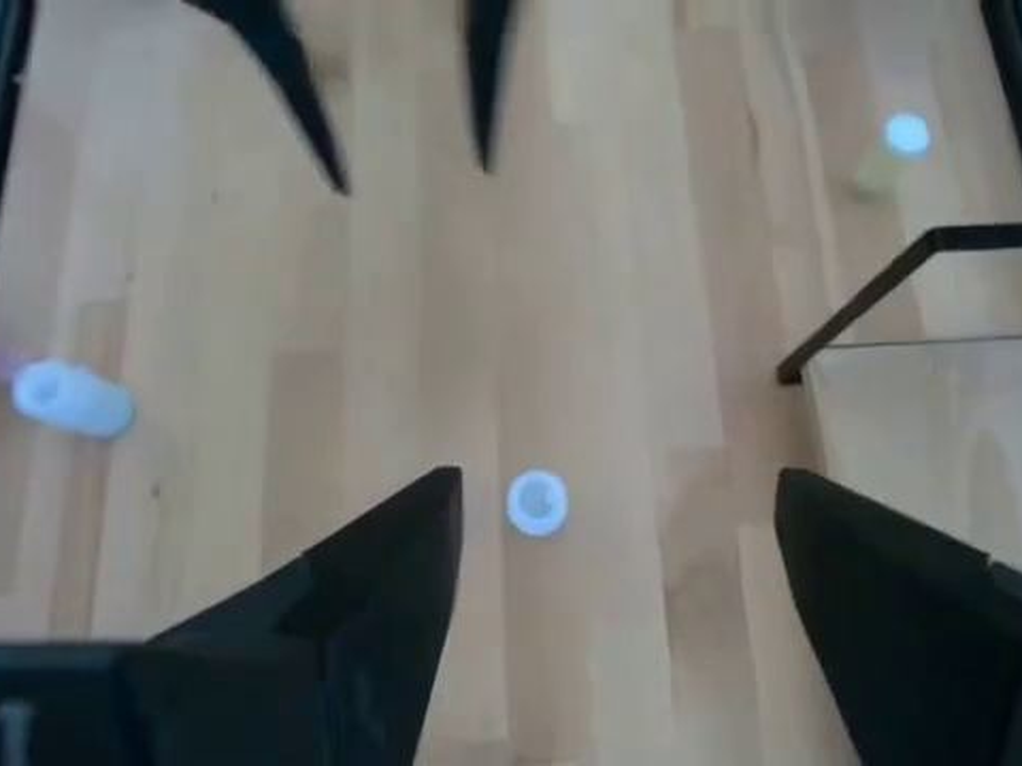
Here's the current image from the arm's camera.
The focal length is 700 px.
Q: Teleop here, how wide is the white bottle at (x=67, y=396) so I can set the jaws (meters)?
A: About 0.036 m.
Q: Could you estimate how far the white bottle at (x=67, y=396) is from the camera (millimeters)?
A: About 372 mm.
